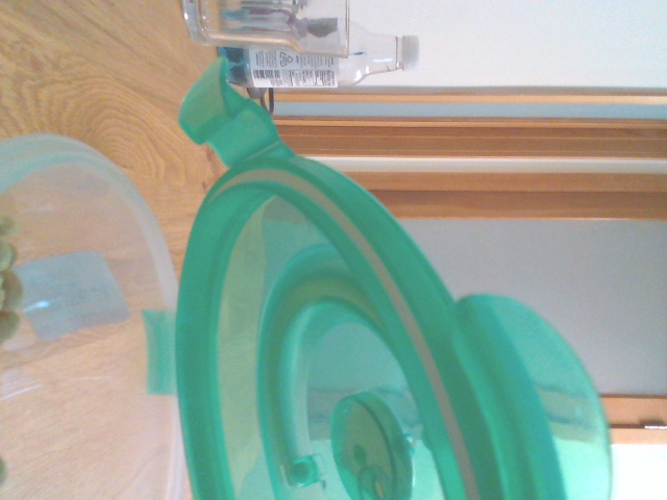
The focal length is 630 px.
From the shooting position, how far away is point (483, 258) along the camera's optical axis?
10.648ft

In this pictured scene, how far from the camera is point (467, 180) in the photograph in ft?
10.031

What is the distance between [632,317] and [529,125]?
1.363 meters

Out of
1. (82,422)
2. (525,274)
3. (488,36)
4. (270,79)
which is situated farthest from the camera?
(525,274)

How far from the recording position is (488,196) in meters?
3.159

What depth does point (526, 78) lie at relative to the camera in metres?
1.469

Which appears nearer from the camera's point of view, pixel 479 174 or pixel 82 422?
pixel 82 422

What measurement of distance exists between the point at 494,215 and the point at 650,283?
99.5 centimetres

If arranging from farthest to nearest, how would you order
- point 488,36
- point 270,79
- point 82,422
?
point 488,36 > point 270,79 > point 82,422

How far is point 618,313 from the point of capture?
11.245 ft

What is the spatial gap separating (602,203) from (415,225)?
3.147 ft

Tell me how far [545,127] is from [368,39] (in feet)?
7.693

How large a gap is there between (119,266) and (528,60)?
1220 millimetres

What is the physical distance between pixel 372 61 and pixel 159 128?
27.6 cm

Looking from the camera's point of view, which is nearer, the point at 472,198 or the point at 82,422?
the point at 82,422

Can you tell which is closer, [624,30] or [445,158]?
[624,30]

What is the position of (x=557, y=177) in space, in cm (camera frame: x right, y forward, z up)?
(108.5, 310.6, 32.5)

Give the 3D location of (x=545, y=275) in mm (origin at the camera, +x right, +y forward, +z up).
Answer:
(1099, 3314, -164)

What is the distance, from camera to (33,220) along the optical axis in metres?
0.304

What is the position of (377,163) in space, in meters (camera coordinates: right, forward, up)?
(0.194, 2.864, 0.368)

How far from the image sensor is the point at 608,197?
3.224m

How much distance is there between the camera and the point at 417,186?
9.955 ft

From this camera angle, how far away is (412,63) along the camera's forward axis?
68.4cm
